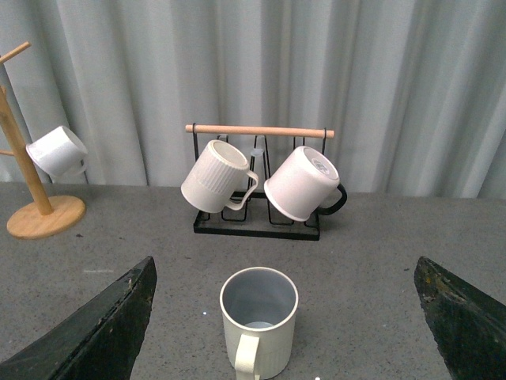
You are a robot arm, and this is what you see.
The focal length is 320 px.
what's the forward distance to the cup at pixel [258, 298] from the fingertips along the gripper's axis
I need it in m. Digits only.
0.194
